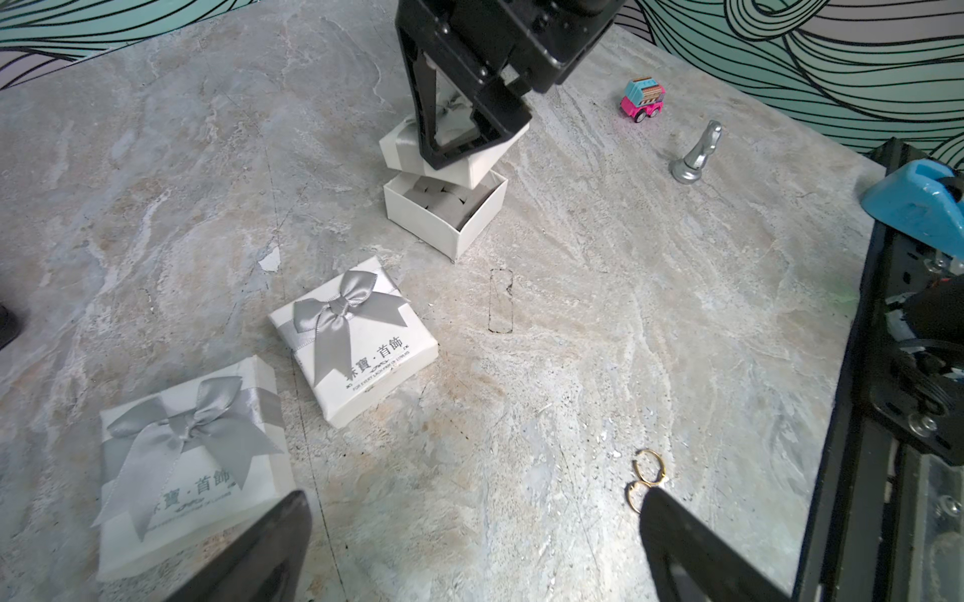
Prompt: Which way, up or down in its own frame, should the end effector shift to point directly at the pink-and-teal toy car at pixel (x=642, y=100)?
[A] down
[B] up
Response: [B]

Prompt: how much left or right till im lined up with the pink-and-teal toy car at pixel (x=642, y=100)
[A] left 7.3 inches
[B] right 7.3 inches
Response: [B]

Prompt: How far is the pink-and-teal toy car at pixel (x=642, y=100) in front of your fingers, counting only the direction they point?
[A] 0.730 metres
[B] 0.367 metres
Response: [B]

